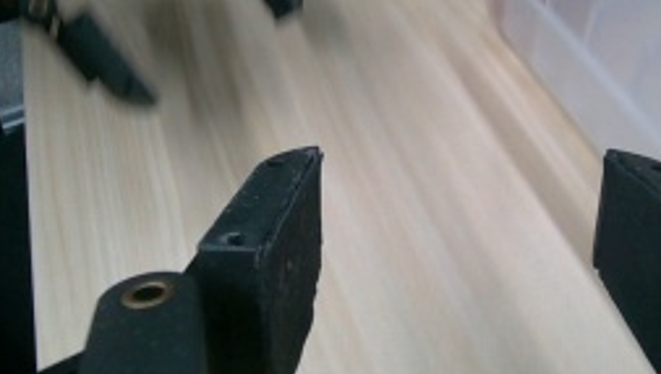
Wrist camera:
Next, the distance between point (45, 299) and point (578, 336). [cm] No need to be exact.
That's roughly 19 centimetres.

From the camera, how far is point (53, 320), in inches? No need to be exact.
Somewhere near 9 inches.

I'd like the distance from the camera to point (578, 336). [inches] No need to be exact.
7 inches, roughly.

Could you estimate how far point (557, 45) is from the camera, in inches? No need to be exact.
Estimated at 8 inches.

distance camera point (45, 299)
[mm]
Close to 230 millimetres.

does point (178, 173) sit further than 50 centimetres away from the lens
No.

